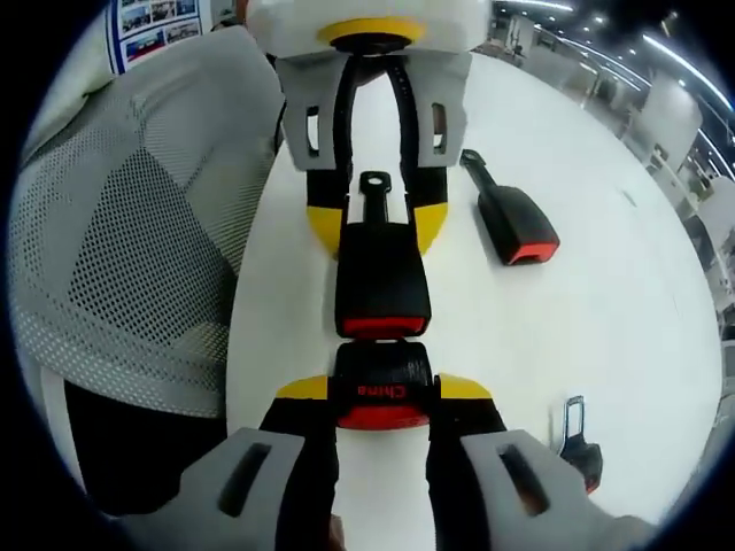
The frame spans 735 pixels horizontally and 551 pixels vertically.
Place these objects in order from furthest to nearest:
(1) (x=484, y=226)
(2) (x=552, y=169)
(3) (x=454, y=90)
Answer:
(2) (x=552, y=169) → (1) (x=484, y=226) → (3) (x=454, y=90)

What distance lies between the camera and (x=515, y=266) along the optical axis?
6.62 inches

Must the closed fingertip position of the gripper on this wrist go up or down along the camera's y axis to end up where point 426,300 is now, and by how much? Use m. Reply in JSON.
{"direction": "up", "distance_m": 0.050}

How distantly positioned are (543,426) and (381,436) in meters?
0.109

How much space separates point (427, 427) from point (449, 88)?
6.67 inches

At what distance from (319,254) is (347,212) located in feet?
0.126

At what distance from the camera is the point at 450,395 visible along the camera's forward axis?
0.083m

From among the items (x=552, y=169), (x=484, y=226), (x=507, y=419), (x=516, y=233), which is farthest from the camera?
(x=552, y=169)

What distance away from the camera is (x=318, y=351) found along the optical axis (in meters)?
0.130

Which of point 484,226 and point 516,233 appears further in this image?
point 484,226

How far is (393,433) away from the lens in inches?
4.32

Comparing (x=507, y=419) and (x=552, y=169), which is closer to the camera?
(x=507, y=419)

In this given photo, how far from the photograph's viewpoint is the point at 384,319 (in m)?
0.115

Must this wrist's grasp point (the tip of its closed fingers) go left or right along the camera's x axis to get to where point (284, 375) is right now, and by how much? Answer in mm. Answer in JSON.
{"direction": "left", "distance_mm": 54}

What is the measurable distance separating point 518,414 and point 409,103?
18.3 cm

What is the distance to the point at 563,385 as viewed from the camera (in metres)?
0.122

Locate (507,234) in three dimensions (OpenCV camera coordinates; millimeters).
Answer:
(95, -30, 155)

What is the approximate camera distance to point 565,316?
0.149m

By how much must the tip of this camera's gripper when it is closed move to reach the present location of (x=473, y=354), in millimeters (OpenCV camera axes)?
(56, -14, 8)

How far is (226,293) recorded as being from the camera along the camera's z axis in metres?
0.149

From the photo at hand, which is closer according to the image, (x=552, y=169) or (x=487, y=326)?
(x=487, y=326)

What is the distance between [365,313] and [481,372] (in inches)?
3.16

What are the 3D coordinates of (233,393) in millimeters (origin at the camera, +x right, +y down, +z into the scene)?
(-82, 68, 112)

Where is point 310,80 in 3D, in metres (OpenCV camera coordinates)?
(-0.028, -0.084, 0.077)

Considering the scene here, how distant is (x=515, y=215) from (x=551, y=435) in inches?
6.44

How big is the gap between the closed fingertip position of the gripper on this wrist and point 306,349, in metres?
0.048

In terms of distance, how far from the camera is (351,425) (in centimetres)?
9.4
